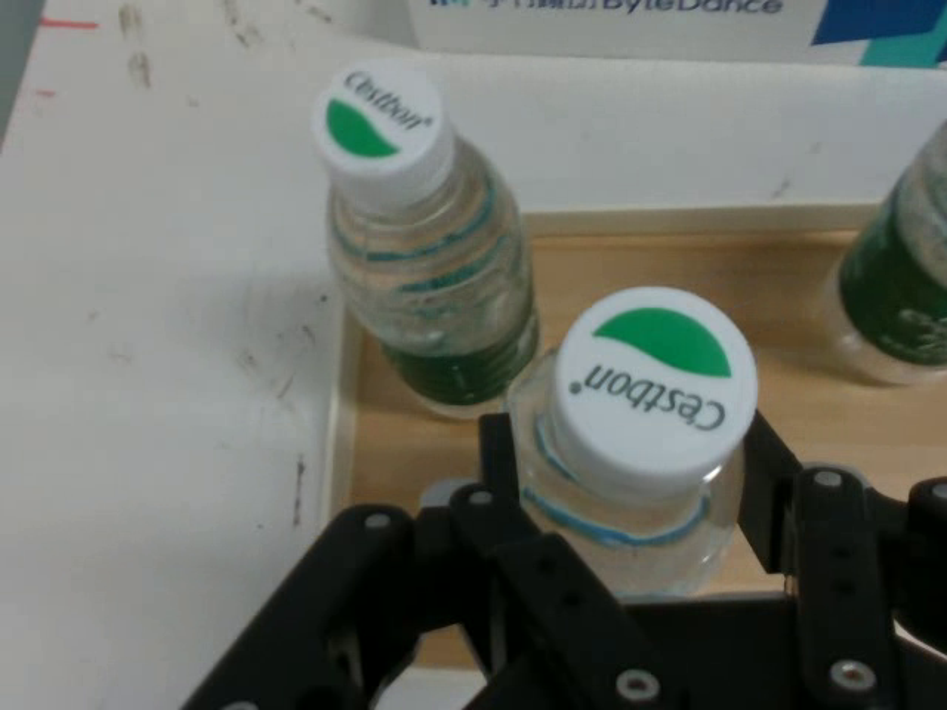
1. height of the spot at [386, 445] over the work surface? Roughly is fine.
~0 centimetres
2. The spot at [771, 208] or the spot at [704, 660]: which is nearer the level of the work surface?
The spot at [771, 208]
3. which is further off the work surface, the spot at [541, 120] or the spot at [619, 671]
The spot at [619, 671]
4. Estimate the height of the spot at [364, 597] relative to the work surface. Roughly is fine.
~24 centimetres
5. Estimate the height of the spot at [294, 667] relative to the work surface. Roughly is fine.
~26 centimetres
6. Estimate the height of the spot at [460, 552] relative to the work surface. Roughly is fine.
~22 centimetres
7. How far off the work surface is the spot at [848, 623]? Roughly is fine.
~26 centimetres
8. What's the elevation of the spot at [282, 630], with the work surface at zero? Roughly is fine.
~25 centimetres
